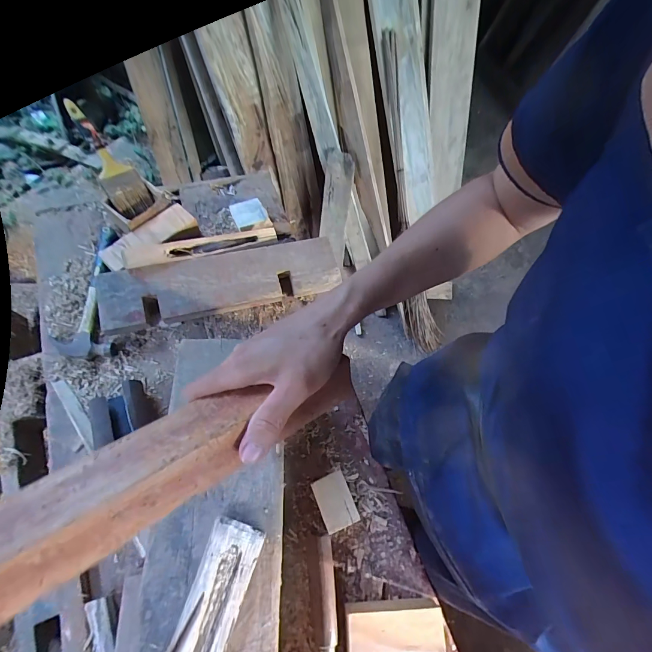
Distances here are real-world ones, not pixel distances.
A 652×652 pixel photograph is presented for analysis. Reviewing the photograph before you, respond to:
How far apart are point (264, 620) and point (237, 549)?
0.080 meters

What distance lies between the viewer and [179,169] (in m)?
1.172

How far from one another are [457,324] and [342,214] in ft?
1.936

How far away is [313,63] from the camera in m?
0.823

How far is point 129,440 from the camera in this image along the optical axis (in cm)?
23.3

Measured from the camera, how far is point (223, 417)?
24.3 cm

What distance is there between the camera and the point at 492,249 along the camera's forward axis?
342mm

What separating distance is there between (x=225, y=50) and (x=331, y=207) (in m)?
0.482

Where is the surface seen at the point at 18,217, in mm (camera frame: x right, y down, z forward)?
(-1030, -362, 1179)

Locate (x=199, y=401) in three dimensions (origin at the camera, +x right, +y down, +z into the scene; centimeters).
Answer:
(-9.2, 5.5, 25.8)

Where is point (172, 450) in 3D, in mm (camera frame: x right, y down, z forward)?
(-97, 78, 221)

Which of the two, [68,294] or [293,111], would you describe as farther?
[293,111]

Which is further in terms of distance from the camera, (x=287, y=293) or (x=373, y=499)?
(x=287, y=293)

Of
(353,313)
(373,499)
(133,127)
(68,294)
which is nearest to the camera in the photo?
(353,313)

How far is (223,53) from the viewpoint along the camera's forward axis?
2.725 ft

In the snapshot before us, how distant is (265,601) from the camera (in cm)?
38.8

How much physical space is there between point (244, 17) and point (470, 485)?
98.6cm

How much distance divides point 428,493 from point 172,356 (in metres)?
0.485

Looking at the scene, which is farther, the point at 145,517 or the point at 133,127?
the point at 133,127

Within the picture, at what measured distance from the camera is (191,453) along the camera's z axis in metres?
0.221

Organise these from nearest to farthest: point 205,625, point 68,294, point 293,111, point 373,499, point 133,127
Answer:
point 205,625 → point 373,499 → point 68,294 → point 293,111 → point 133,127

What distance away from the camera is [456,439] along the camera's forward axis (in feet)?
1.043

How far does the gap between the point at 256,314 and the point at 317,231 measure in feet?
2.821
